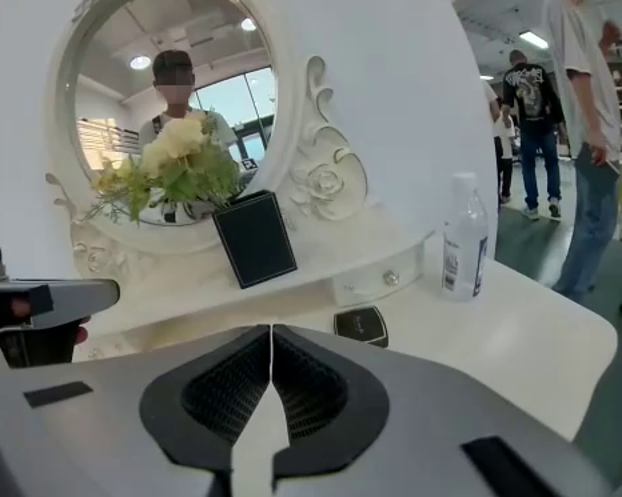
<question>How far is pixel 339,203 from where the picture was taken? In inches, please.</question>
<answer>15.0</answer>
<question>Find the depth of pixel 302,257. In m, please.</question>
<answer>0.329</answer>
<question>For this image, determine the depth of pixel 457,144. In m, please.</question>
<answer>0.456</answer>
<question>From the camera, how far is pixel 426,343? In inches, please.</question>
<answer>9.3</answer>
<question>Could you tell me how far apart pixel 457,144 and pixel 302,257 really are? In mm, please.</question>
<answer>520</answer>
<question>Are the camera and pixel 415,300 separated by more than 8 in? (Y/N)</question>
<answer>Y</answer>
